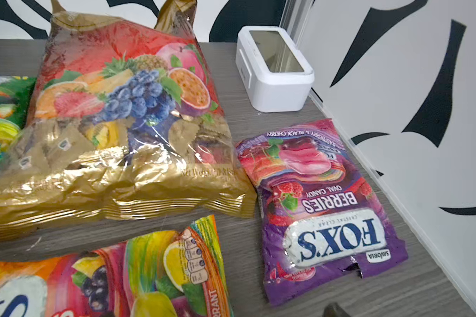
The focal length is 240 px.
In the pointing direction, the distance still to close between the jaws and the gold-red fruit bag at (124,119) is 12 cm.
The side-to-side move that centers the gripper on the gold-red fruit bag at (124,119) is 8 cm left.
